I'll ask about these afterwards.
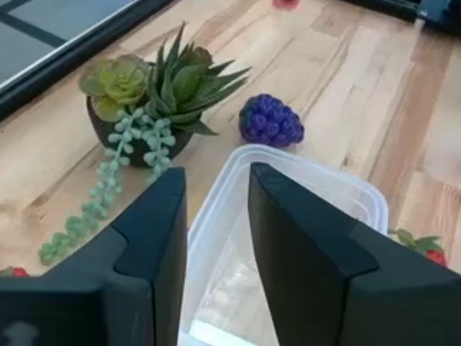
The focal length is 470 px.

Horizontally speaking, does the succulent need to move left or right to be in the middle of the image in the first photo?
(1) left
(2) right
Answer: (2) right
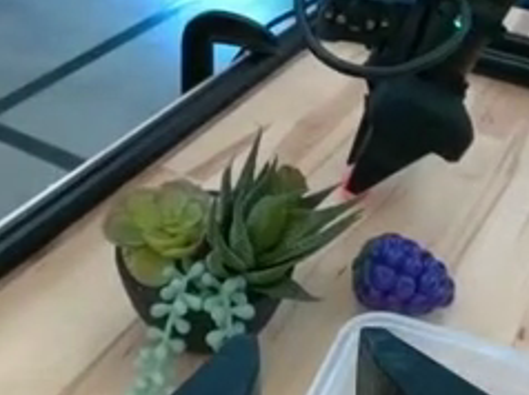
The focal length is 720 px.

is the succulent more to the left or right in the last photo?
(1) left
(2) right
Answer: (1) left
